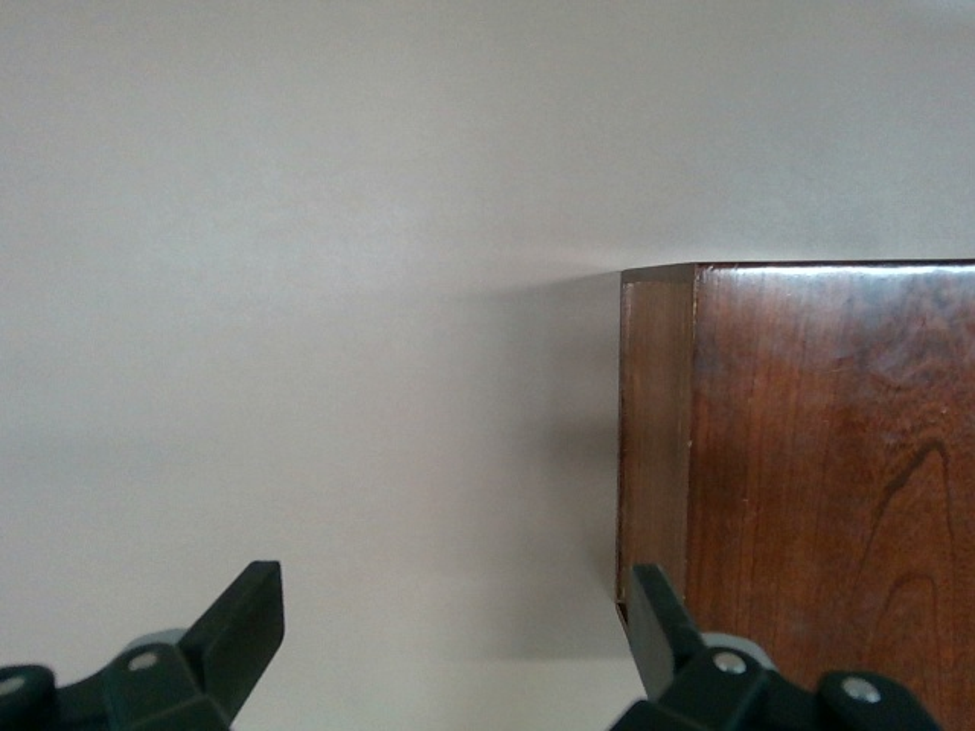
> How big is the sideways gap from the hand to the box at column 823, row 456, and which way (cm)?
22.2 to the right
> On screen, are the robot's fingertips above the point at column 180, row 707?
yes
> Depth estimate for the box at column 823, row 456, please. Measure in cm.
37.6
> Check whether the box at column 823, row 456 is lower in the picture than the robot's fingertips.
no
